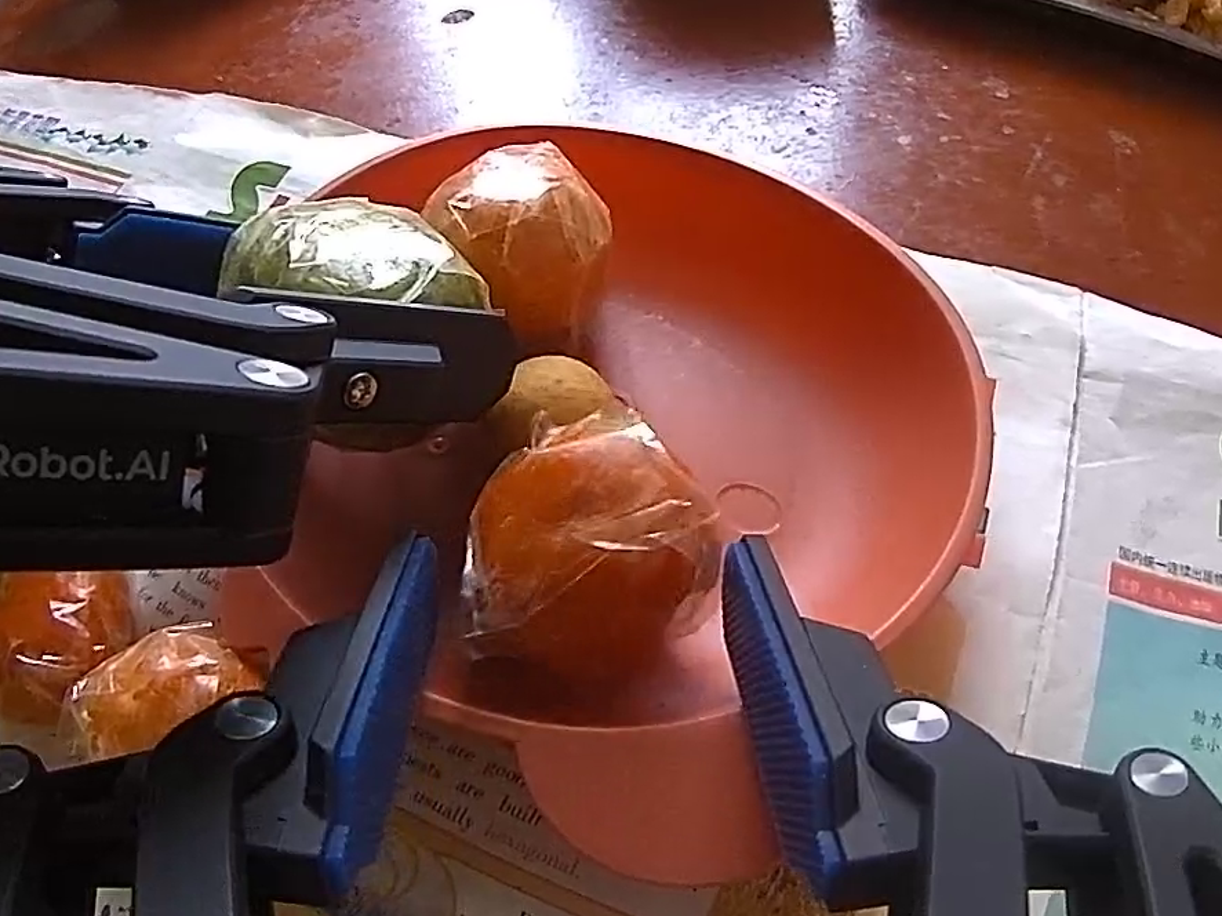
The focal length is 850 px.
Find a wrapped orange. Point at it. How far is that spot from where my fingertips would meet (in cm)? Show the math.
Where the fingertips would meet: at (585, 584), depth ≈ 12.9 cm
Wrapped orange: at (589, 545), depth ≈ 11.3 cm
Ahead = object depth − fingertip depth = 11.3 − 12.9 = -1.6 cm
Right of the fingertips ≈ 0.0 cm
Down from the fingertips ≈ -1.0 cm
Straight-line distance = √(ahead² + right² + down²) = √((-1.6)² + 0.0² + (-1.0)²) = 1.9 cm
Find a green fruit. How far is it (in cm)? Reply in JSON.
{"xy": [348, 262], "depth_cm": 13.5}
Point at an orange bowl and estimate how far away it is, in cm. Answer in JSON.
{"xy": [796, 352], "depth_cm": 17.2}
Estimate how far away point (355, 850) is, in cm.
6.4
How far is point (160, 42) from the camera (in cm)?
33.2
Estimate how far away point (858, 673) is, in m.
0.08
